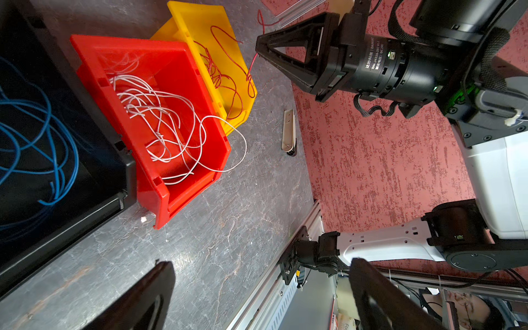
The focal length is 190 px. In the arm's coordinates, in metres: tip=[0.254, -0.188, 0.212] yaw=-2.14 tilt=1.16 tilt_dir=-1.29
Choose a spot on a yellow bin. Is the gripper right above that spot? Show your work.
Yellow bin: pixel (176, 32)
Spot straight below the gripper: (107, 245)
Offset right in the image ≈ 0.003 m
Offset up in the image ≈ 0.240 m
Image right, in the arm's axes = (cos(yaw), sin(yaw)) = (cos(-2.14), sin(-2.14)) = (-0.539, -0.842)
Image up, in the arm's axes = (-sin(yaw), cos(yaw)) = (0.842, -0.539)
Move = offset right × image right + offset up × image up = 0.003 × (-0.539, -0.842) + 0.240 × (0.842, -0.539) = (0.200, -0.132) m
Goal = tip + move = (0.254, -0.188) + (0.200, -0.132) = (0.454, -0.320) m
Distance to move = √(0.200² + (-0.132)²) = 0.240 m
Lined up (within 0.02 m)? 0.240 ≥ 0.02, so no
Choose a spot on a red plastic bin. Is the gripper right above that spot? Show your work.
Red plastic bin: pixel (162, 62)
Spot straight below the gripper: (107, 245)
Offset right in the image ≈ 0.001 m
Offset up in the image ≈ 0.205 m
Image right, in the arm's axes = (cos(yaw), sin(yaw)) = (cos(-2.14), sin(-2.14)) = (-0.539, -0.842)
Image up, in the arm's axes = (-sin(yaw), cos(yaw)) = (0.842, -0.539)
Move = offset right × image right + offset up × image up = 0.001 × (-0.539, -0.842) + 0.205 × (0.842, -0.539) = (0.172, -0.111) m
Goal = tip + move = (0.254, -0.188) + (0.172, -0.111) = (0.426, -0.299) m
Distance to move = √(0.172² + (-0.111)²) = 0.205 m
Lined up (within 0.02 m)? 0.205 ≥ 0.02, so no
